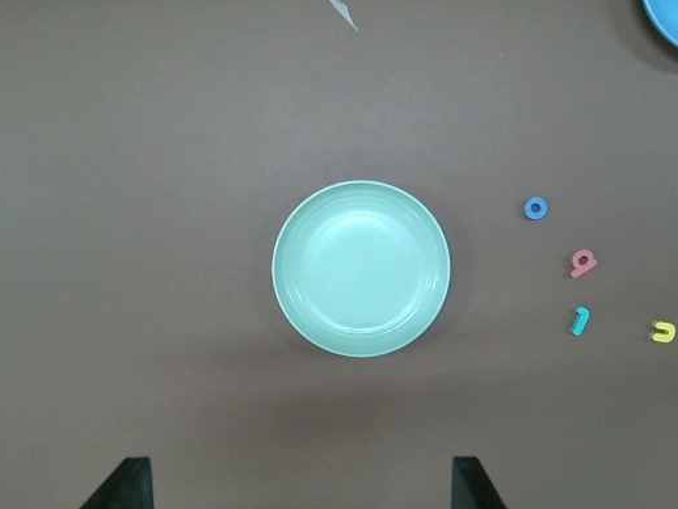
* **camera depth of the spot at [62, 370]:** 60.3 centimeters
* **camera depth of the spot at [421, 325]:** 57.0 centimeters
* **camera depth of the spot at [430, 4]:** 56.6 centimeters
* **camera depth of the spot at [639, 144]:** 57.4 centimeters
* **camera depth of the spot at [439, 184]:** 58.1 centimeters
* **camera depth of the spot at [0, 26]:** 57.4 centimeters
